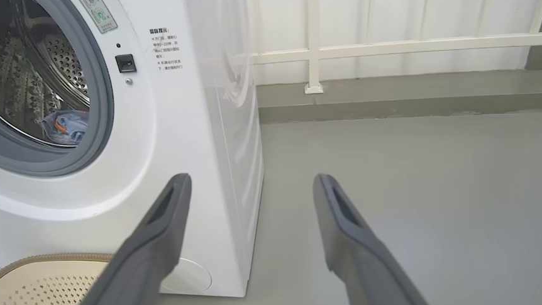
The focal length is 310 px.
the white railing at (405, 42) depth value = 101.6 cm
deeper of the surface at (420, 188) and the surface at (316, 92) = The surface at (316, 92)
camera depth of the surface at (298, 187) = 82.4 cm
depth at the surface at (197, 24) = 31.9 cm
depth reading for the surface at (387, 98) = 106.5 cm
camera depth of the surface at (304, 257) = 63.7 cm
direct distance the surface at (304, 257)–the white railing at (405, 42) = 77.6 cm
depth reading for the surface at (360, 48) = 103.3 cm
